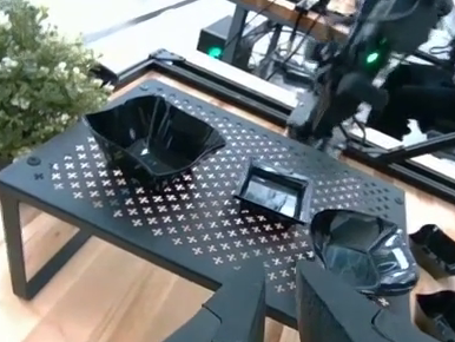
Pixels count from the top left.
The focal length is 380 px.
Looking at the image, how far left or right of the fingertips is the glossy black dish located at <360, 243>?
Taken left-right from the claw, the glossy black dish located at <360, 243> is located 7.6 centimeters right.

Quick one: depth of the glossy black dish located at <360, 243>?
Looking through the camera, the glossy black dish located at <360, 243> is about 30.4 centimeters away.

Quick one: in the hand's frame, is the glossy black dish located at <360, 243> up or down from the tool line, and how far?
The gripper's vertical error to the glossy black dish located at <360, 243>, expressed in its own frame, is 7.1 centimeters down.

